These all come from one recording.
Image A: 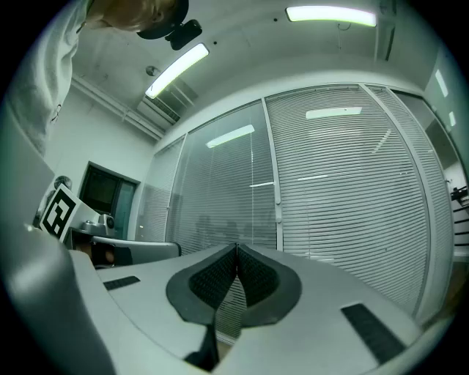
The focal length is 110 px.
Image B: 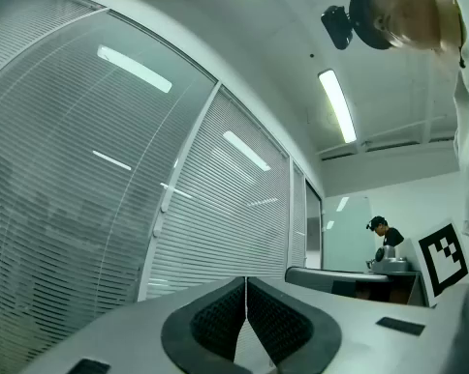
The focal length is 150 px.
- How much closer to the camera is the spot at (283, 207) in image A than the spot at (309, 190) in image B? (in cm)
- 149.3 cm
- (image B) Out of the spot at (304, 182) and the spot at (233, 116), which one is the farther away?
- the spot at (304, 182)
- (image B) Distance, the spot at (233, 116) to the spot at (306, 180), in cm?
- about 141.2 cm
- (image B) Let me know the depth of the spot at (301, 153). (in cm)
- about 210.3 cm
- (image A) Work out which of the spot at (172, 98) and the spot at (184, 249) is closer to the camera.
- the spot at (184, 249)
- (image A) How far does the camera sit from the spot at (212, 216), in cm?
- about 84.0 cm
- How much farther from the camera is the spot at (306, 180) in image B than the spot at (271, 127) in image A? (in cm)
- 113.0 cm
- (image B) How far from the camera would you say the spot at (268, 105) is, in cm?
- about 168.5 cm
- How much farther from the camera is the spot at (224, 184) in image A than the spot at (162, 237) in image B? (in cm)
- 31.3 cm
